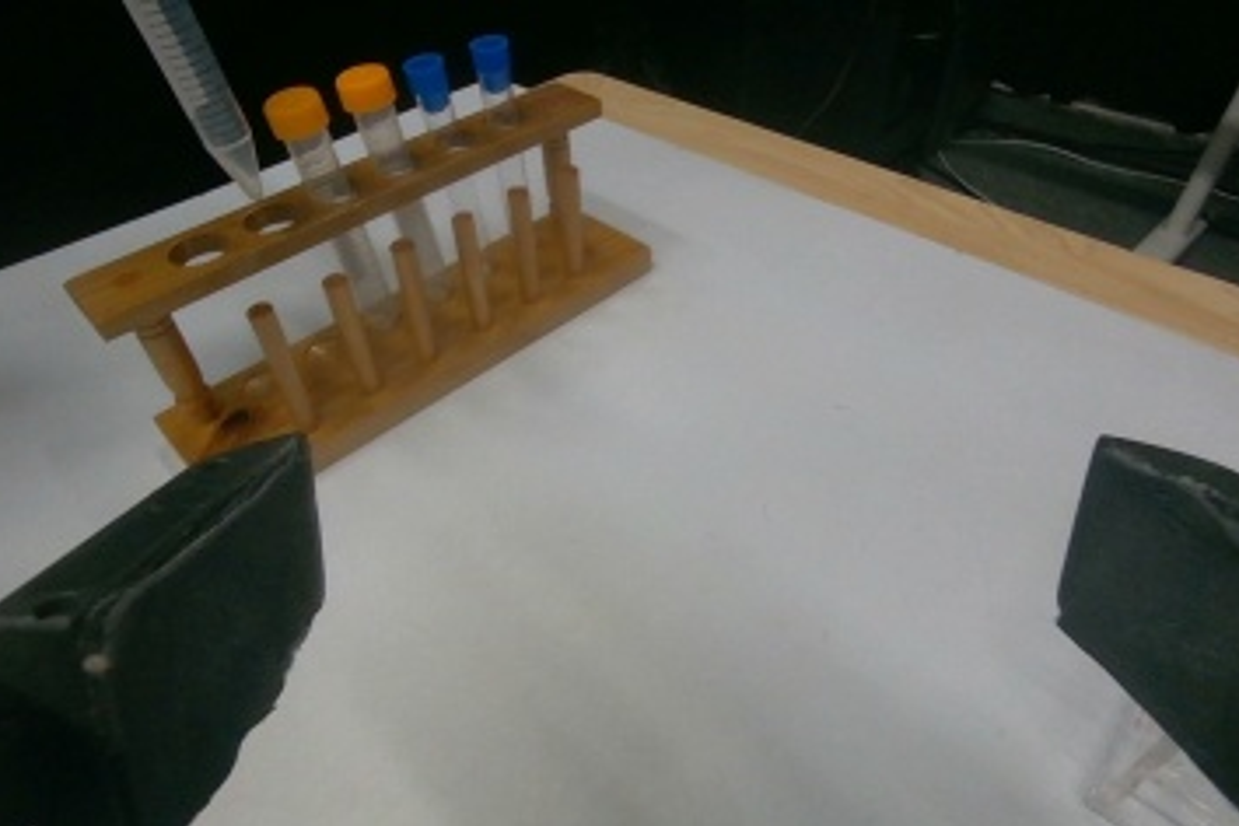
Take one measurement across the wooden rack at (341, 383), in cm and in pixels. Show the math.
Actual size ≈ 19.3 cm
Edge pixels: (168, 384), (582, 214)
Size in pixels = √((582 - 168)² + (384 - 214)²) = 448 px
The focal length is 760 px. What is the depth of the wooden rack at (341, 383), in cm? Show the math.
Distance from the camera = focal length × actual size / size in pixels = 760 × 19.3 / 448 = 32.7 cm
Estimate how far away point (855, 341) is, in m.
0.363
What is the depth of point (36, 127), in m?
0.571
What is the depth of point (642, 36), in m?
1.558
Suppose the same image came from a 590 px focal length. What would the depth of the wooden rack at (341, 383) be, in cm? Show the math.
Distance from the camera = focal length × actual size / size in pixels = 590 × 19.3 / 448 = 25.4 cm
